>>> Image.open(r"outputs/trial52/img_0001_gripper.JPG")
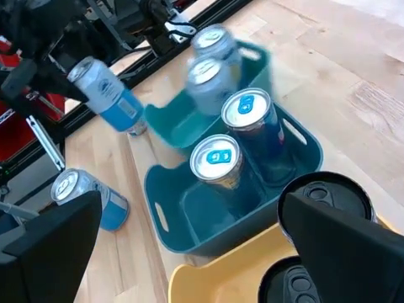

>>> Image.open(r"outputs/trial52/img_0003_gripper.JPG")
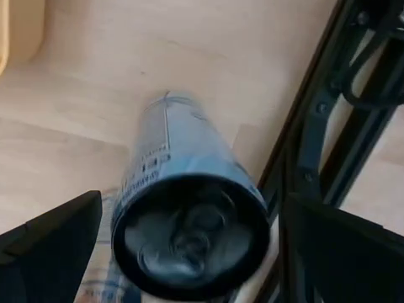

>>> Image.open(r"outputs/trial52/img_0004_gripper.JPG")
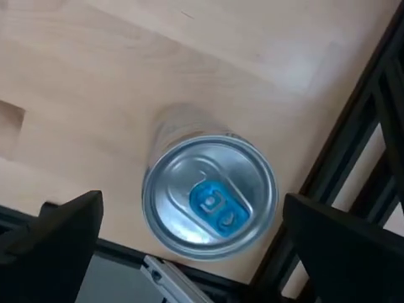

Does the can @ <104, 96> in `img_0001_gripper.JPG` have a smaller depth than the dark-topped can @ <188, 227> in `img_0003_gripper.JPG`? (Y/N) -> N.
